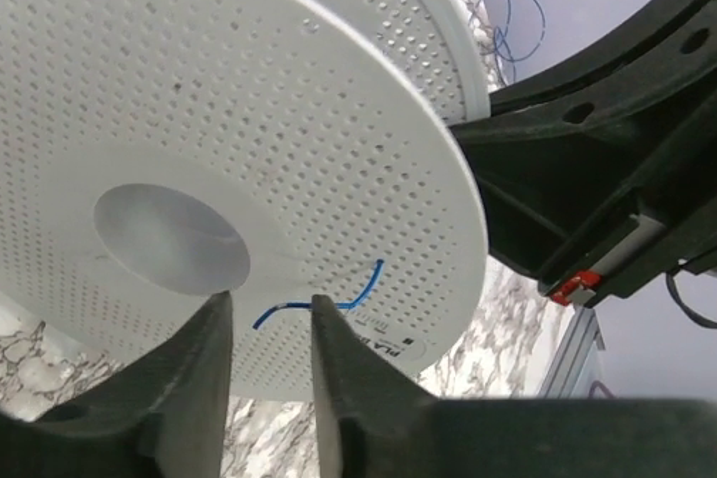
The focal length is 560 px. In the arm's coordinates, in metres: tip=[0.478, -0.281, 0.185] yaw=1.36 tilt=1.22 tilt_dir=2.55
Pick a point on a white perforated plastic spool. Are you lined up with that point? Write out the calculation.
White perforated plastic spool: at (71, 73)
Where the gripper would land if lowered straight down: (68, 318)
Offset right in the picture ≈ -0.050 m
Offset up in the picture ≈ 0.056 m
Picture right, in the arm's axes = (cos(yaw), sin(yaw)) = (cos(1.36), sin(1.36)) = (0.209, 0.978)
Picture up, in the arm's axes = (-sin(yaw), cos(yaw)) = (-0.978, 0.209)
Move = offset right · picture right + offset up · picture up = -0.050 · (0.209, 0.978) + 0.056 · (-0.978, 0.209) = (-0.065, -0.037) m
New position = tip + move = (0.478, -0.281) + (-0.065, -0.037) = (0.413, -0.318) m
Distance to move = √((-0.065)² + (-0.037)²) = 0.075 m
Lined up (within 0.02 m)? 0.075 ≥ 0.02, so no
